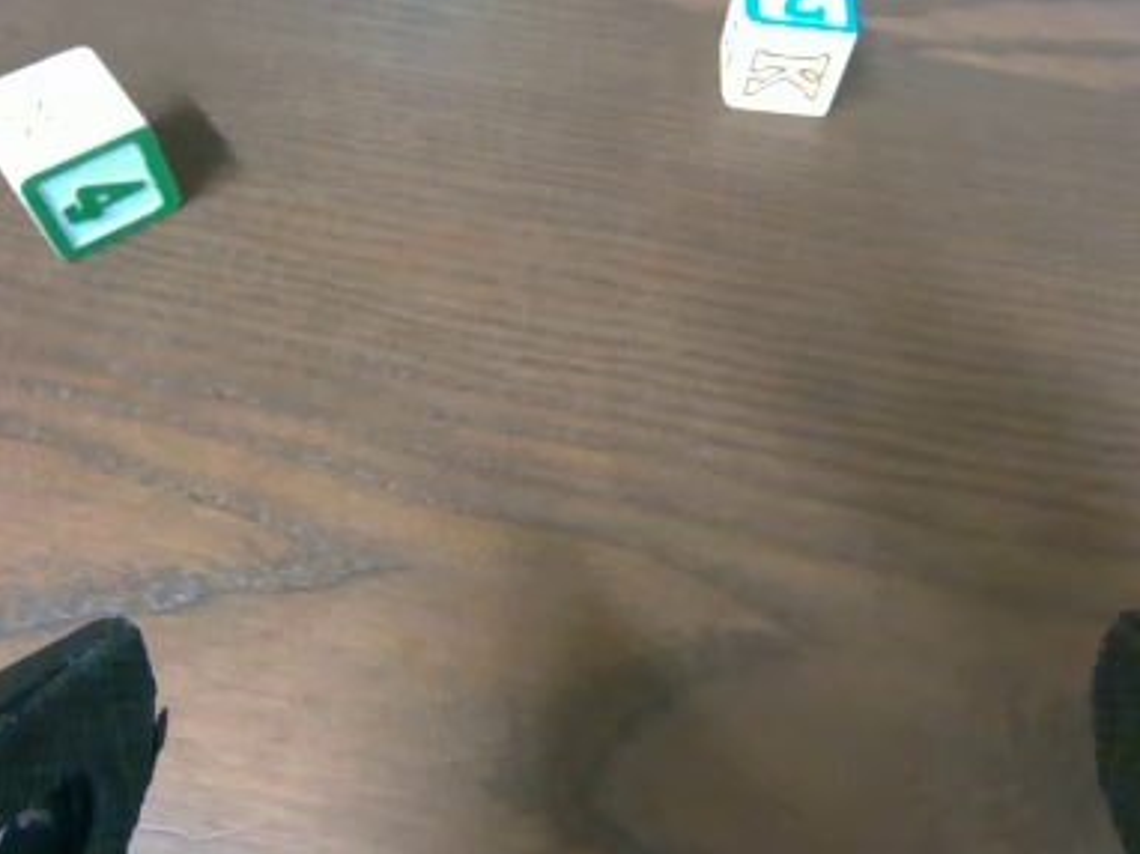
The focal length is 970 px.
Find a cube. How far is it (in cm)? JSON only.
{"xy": [64, 132], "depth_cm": 20.7}
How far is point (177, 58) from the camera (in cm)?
26.1
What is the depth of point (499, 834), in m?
0.171
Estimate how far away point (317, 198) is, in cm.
24.1
